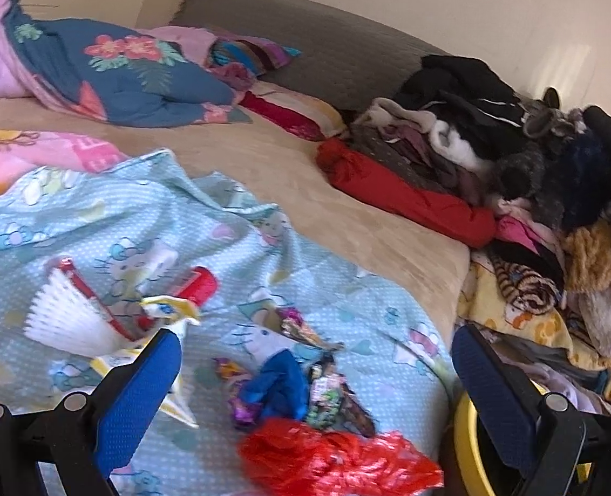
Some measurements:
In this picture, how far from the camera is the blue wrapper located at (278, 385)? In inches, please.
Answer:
~8.7 inches.
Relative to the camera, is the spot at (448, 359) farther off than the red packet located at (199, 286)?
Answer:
Yes.
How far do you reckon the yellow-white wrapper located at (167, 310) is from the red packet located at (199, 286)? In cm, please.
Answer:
~6.8 centimetres.
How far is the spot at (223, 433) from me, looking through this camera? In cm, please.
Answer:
~21.7 centimetres.
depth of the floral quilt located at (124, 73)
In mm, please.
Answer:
~642 millimetres.
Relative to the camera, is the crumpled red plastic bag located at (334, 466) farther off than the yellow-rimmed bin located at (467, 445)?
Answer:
No.
